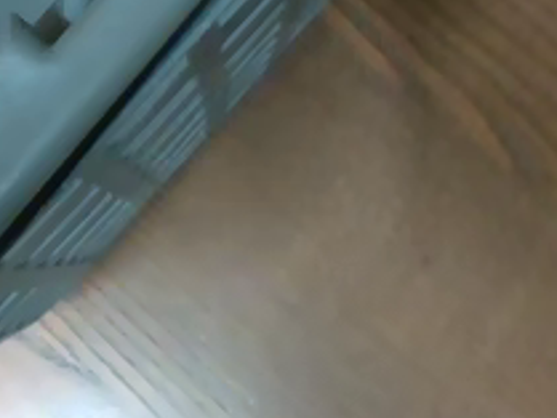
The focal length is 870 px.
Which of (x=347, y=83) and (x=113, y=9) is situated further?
(x=347, y=83)

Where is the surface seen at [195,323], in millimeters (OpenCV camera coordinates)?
(-35, 49, 374)

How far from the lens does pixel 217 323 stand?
0.374 m

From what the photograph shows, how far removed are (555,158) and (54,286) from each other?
0.219m

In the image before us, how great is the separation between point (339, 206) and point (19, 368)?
0.154m

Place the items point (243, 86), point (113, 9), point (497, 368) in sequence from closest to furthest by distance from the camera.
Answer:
point (113, 9), point (243, 86), point (497, 368)

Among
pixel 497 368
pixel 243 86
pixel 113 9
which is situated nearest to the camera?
pixel 113 9

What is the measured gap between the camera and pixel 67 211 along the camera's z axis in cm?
21.4

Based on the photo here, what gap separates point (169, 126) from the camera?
0.241 metres

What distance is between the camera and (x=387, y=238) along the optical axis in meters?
0.377

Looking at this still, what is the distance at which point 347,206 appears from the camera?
1.242 feet

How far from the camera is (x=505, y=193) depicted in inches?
14.91

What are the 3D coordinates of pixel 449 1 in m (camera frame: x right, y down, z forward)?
(0.077, -0.093, 0.388)

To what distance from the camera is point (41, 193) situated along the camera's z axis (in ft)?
0.357

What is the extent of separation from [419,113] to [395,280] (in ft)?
0.246

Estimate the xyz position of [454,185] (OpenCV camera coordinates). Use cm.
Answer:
(7.8, -1.0, 37.9)

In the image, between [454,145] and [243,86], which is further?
[454,145]

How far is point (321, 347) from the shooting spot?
37.3cm

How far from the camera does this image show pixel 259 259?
0.376 metres

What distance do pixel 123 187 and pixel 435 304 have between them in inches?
6.60

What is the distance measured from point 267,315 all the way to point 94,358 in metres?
0.076
